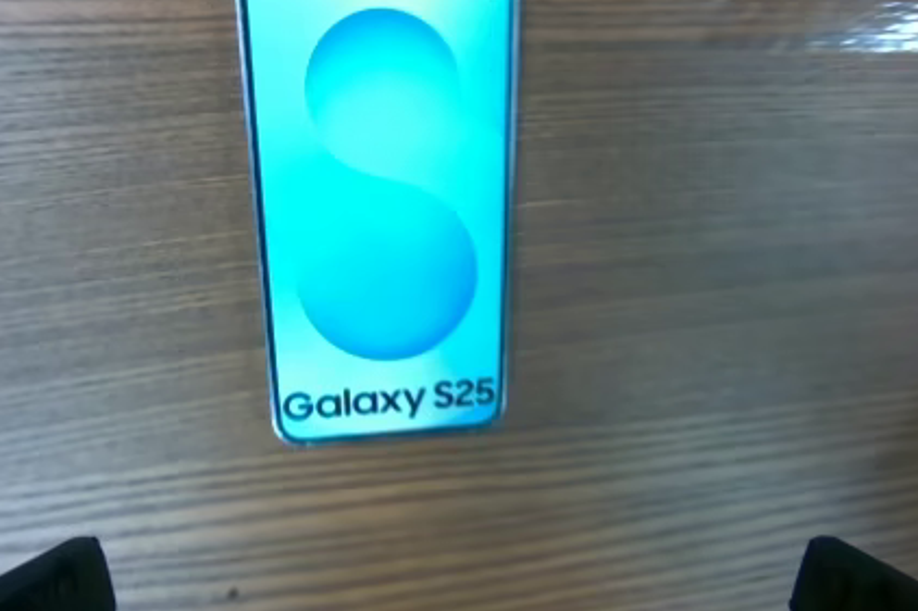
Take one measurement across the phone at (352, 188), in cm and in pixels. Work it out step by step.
Actual size ≈ 6.9 cm
Edges: (255, 188), (512, 188)
Size in pixels = 512 - 255 = 257 px
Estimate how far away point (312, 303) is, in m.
0.197
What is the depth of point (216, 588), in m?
0.225
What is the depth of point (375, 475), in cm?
22.4
